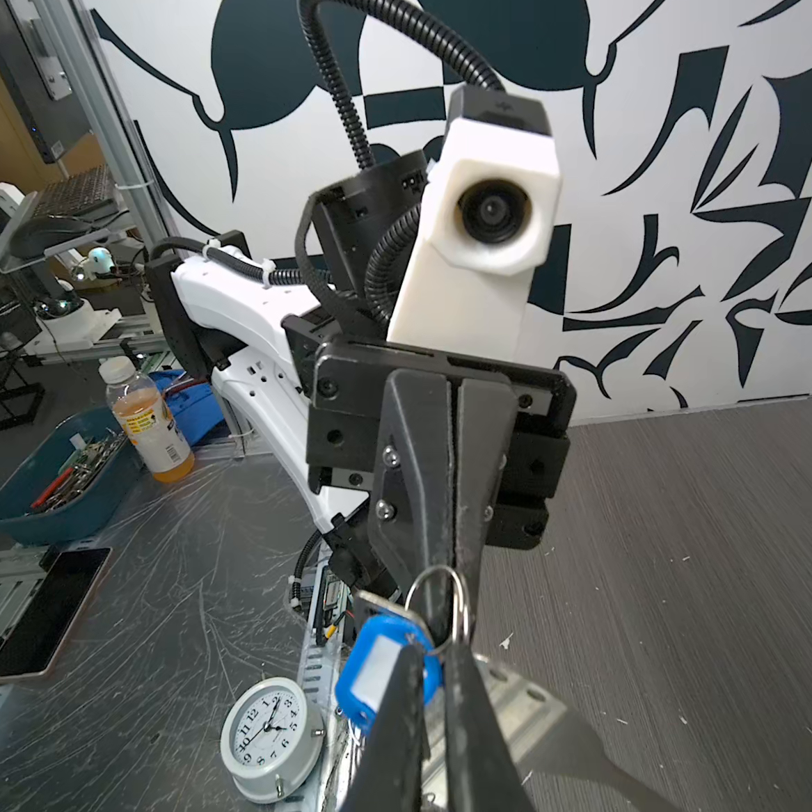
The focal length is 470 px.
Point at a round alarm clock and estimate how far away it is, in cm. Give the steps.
Pixel: (273, 736)
Opposite edges: (237, 700), (303, 780)
Apparent size = √((303 − 237)² + (780 − 700)²) = 104 px
Real size ≈ 9.2 cm
Depth = focal length × real size ÷ apparent size = 470 × 9.2 ÷ 104 = 41.6 cm
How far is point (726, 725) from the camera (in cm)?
44.2
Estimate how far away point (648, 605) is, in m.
0.533
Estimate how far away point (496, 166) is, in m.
0.118
